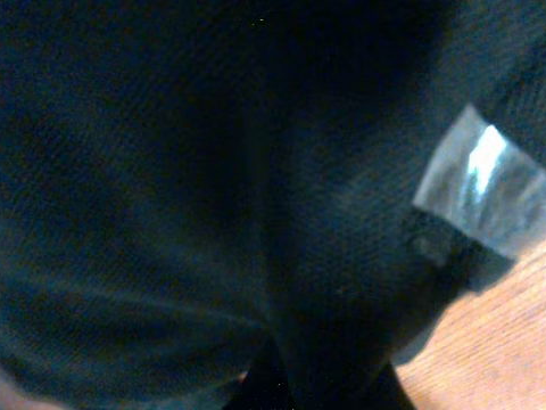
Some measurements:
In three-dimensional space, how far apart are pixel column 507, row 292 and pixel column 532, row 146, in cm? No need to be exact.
5 centimetres
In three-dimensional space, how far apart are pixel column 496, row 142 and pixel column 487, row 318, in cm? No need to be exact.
6 centimetres
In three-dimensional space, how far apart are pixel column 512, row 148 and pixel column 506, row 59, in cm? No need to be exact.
2 centimetres
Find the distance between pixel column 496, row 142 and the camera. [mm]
89 millimetres
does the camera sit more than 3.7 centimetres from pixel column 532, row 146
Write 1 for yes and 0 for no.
1
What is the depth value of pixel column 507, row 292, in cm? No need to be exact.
10 centimetres
